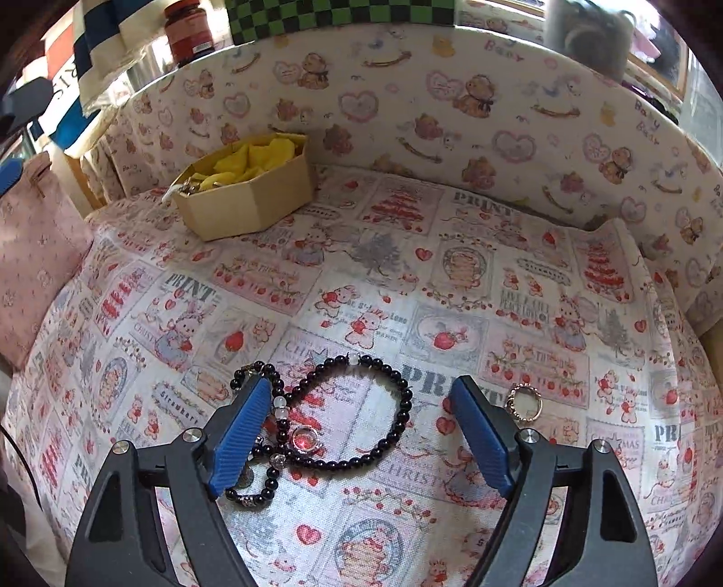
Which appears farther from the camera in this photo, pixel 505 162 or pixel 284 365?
pixel 505 162

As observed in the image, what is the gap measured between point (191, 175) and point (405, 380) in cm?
24.8

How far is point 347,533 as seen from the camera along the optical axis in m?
0.087

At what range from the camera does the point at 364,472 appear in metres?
0.104

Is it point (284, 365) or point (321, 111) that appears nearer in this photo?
point (284, 365)

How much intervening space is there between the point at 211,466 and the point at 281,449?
50mm

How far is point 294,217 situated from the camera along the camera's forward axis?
198mm

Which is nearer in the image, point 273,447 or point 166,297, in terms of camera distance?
point 273,447

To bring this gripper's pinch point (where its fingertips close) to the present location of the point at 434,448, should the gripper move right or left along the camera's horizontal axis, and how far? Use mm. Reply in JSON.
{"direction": "right", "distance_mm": 31}

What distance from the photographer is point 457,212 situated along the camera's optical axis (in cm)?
20.1

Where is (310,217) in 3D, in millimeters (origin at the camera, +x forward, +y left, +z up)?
(199, 38, 65)

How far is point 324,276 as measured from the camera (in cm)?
16.5

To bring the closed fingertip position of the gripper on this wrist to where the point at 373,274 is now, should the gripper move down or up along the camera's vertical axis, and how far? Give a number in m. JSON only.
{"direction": "up", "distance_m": 0.054}

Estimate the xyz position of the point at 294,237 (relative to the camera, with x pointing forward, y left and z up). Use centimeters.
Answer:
(18.5, 4.6, 4.7)

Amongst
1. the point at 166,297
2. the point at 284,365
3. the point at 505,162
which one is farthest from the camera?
the point at 505,162

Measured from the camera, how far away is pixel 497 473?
0.208 ft

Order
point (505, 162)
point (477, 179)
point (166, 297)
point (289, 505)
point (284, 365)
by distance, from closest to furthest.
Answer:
point (289, 505) < point (284, 365) < point (166, 297) < point (505, 162) < point (477, 179)

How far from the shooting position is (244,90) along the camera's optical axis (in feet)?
0.639

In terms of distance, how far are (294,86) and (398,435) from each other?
0.273 m

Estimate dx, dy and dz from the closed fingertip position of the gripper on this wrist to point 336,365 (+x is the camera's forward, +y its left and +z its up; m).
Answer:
(0.005, 0.013, 0.006)

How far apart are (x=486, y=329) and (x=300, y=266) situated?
11.7 cm

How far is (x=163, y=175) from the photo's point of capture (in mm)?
325

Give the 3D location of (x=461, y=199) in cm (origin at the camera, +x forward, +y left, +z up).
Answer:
(21.3, -8.4, 8.9)

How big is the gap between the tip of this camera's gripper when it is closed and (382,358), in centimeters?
1.5

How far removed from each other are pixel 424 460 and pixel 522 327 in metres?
0.091

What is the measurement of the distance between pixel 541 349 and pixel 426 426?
0.079 meters

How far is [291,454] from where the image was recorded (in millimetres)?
107
